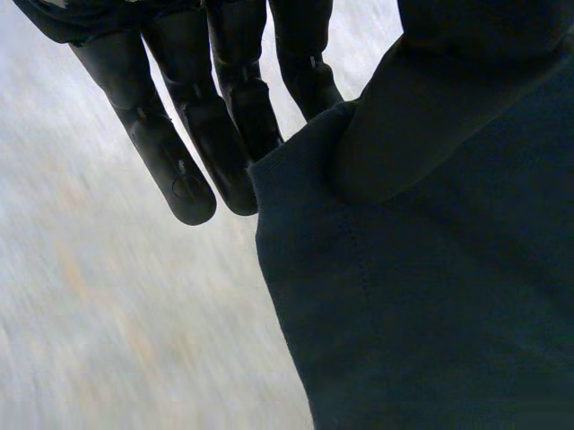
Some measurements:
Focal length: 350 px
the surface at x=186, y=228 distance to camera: 23.7 inches.
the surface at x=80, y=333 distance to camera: 20.7 inches.
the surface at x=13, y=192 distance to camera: 23.7 inches.
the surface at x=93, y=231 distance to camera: 23.1 inches.
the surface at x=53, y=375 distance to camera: 19.8 inches.
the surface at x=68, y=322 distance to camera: 20.9 inches.
